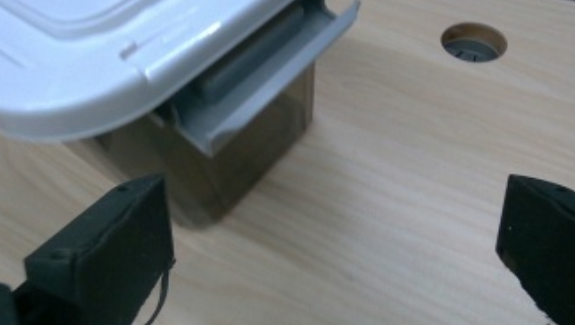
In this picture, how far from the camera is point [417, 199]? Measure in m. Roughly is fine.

0.23 metres

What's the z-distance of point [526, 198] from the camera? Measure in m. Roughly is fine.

0.08 metres

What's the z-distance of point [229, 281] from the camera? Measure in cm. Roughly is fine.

21 centimetres

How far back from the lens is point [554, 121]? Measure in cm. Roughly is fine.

25 centimetres

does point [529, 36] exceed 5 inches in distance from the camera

yes

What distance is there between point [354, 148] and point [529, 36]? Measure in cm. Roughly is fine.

18 centimetres

